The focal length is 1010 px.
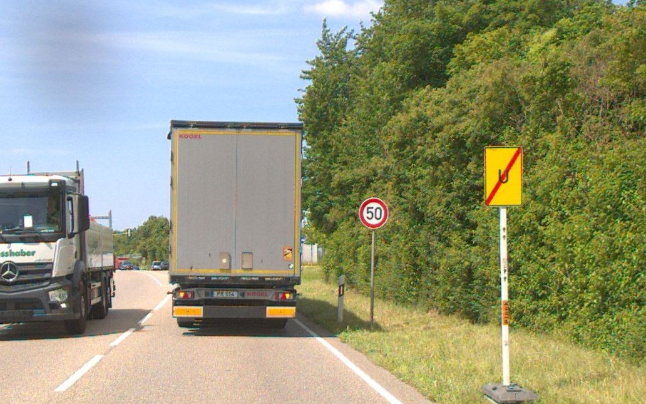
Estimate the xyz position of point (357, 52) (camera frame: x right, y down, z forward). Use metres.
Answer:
(1.69, -6.98, 50.46)

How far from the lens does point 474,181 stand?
22450 mm

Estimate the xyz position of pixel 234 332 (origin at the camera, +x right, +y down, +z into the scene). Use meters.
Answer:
(-1.77, 2.48, 20.07)

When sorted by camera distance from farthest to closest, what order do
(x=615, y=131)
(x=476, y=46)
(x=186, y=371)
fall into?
(x=476, y=46), (x=615, y=131), (x=186, y=371)

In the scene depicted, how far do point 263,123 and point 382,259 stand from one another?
14.8 meters

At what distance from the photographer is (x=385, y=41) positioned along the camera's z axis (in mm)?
46049

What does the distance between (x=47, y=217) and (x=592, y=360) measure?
13012 millimetres

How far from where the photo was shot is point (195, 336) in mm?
19186

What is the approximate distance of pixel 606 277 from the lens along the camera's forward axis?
14.7 m

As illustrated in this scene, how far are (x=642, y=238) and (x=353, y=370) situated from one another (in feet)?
13.7

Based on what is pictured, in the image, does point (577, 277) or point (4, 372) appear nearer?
point (4, 372)

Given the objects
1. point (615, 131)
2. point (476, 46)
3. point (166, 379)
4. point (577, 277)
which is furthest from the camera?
point (476, 46)

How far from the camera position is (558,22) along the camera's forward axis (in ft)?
86.1

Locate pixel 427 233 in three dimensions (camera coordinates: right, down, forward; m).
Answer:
(2.65, 0.76, 25.95)

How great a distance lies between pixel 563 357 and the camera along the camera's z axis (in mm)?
13289

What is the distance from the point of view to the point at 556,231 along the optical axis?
1663 centimetres

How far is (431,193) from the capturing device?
2413cm

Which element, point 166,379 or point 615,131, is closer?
point 166,379

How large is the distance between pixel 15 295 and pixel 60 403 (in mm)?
10104

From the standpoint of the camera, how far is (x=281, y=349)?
16.7 metres

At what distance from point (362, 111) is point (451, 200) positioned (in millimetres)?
18564

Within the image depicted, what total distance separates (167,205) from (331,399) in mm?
8604

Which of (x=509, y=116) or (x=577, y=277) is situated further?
(x=509, y=116)
